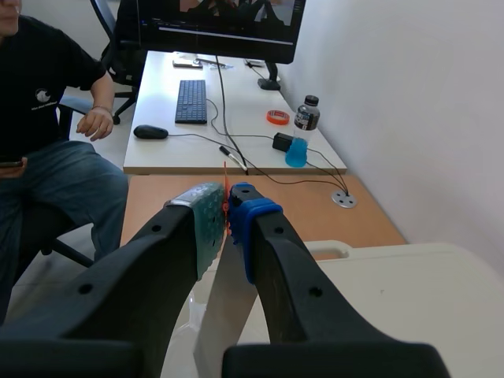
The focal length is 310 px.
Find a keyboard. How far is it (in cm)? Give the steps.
Pixel: (190, 99)
Edge pixels: (177, 101), (205, 101)
Apparent span = 205 - 177 = 28 px
Physical span ~ 11.0 cm
Distance from the camera = focal length * physical span / apparent span = 310 * 11.0 / 28 = 121.8 cm
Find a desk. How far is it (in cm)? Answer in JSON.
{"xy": [174, 153], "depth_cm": 94.1}
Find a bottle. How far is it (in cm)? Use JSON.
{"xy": [306, 114], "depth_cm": 87.3}
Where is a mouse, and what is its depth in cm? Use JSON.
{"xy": [150, 131], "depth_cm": 97.8}
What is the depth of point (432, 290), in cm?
40.4
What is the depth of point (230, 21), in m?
1.138
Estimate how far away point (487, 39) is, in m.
0.587
